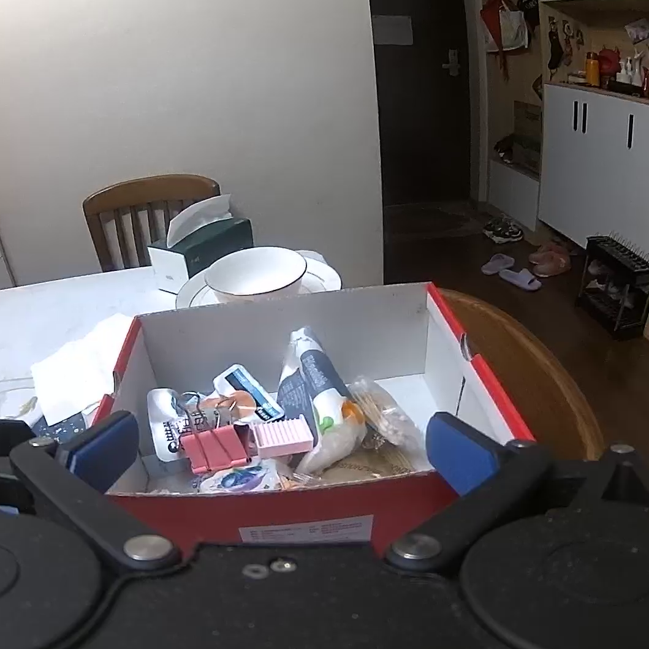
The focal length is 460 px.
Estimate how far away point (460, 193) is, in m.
3.070
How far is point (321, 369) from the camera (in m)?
0.358
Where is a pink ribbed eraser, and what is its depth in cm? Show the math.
Location: (285, 437)
Endpoints: (254, 442), (312, 435)
Size in pixels = sqrt((312 - 254)^2 + (442 - 435)^2) = 58 px
Actual size: about 4.4 cm
Distance from the camera = focal length * actual size / size in pixels = 460 * 4.4 / 58 = 34.9 cm
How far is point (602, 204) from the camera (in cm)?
173.5
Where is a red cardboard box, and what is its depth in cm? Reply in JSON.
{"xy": [478, 375], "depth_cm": 30.2}
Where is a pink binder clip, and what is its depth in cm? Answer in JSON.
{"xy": [212, 449], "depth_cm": 33.9}
